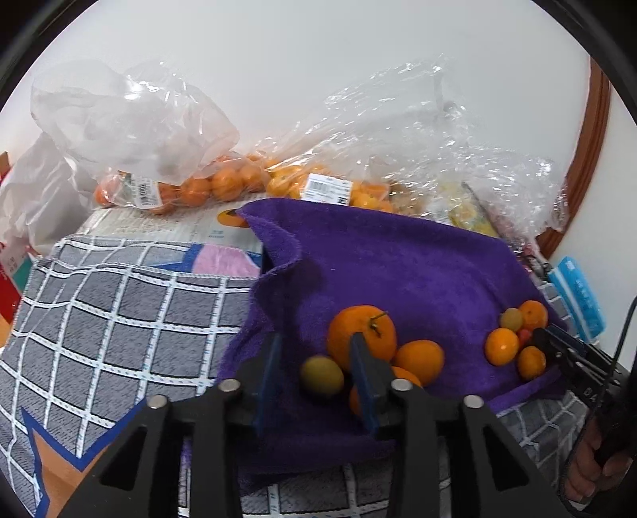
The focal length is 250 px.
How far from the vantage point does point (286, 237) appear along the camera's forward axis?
0.536 feet

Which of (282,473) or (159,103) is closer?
(282,473)

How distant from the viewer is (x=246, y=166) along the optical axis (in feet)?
0.950

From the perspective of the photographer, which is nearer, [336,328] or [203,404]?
[203,404]

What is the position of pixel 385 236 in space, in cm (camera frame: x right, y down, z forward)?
(7.5, -4.3, 24.9)

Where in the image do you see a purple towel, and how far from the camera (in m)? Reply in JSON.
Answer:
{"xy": [398, 271], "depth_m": 0.231}

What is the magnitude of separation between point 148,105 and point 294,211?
0.163 metres

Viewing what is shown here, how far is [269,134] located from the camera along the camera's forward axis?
29.4 cm

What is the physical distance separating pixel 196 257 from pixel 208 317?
6.2 centimetres

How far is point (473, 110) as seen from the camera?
0.273 meters

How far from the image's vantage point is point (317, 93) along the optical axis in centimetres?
26.2

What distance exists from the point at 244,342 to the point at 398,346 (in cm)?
11.3

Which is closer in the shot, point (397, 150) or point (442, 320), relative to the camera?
point (442, 320)

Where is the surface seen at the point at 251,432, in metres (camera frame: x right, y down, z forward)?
(-0.020, 0.048, 0.063)

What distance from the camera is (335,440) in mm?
91

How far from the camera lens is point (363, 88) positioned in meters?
0.221

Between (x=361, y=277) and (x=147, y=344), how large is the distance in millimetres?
182

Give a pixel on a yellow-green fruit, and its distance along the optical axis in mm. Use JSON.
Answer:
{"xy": [321, 375], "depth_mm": 125}

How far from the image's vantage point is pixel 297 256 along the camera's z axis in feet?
0.495

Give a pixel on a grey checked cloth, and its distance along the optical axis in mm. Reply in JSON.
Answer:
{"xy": [119, 311], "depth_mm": 139}
